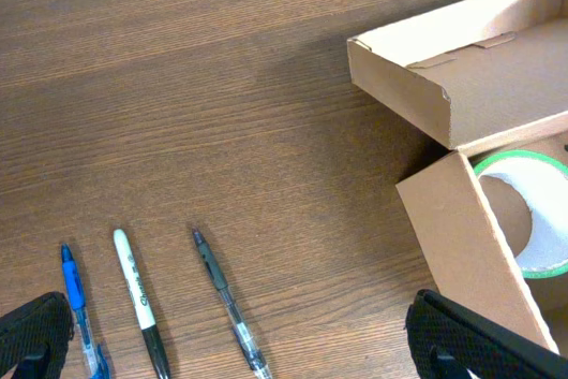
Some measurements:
Q: How far forward along the approach axis does the blue pen sit relative to the gripper's fingertips? Answer in inches. Roughly is fine. Just the number.
A: 5
Q: Right or left: which way to slide the gripper toward the blue pen?
A: left
Q: you need to point at the blue pen - up or down in your camera picture?
A: down
